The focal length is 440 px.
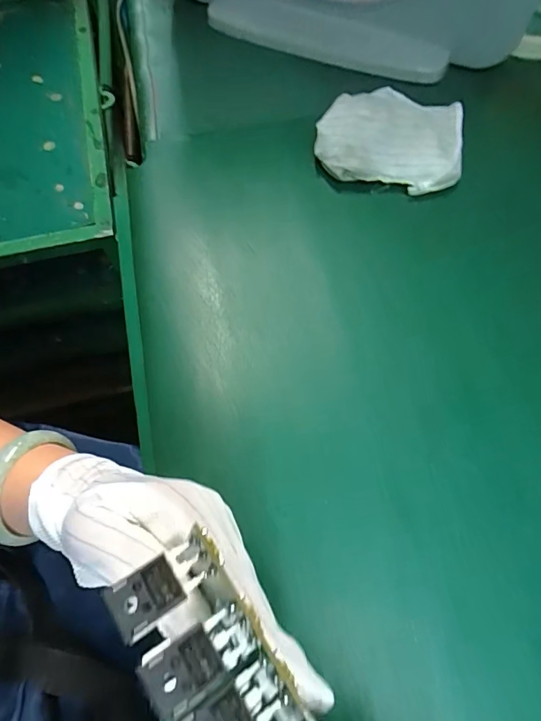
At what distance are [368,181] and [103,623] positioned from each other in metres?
0.40

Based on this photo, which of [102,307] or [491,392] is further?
[102,307]

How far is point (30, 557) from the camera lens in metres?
0.32

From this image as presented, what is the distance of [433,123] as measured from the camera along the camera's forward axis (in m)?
0.37

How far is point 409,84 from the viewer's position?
0.44 metres

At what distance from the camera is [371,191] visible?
0.38 meters

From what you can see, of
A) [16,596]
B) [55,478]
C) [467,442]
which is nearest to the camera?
[55,478]

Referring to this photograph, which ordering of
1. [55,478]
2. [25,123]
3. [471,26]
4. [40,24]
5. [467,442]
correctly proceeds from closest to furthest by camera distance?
[55,478] → [471,26] → [467,442] → [25,123] → [40,24]

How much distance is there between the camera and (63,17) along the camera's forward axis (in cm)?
66.0

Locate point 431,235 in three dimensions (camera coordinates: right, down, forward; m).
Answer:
(0.174, -0.135, 0.473)

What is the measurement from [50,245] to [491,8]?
493 millimetres

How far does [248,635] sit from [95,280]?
59.0 cm

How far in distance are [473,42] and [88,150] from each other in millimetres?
438

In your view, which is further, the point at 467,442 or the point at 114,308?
the point at 114,308

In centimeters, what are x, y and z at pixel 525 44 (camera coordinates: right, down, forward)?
(25.8, -32.0, 44.5)

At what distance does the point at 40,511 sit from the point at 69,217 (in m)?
0.39

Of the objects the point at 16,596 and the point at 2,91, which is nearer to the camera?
the point at 16,596

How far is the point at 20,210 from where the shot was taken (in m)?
0.53

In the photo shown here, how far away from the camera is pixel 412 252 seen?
46.0 centimetres

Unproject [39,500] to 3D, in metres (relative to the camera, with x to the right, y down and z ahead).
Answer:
(-0.124, 0.075, 0.235)

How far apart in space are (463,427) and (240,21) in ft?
1.65

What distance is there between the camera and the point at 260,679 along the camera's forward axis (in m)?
0.13

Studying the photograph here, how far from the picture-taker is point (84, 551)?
186 millimetres
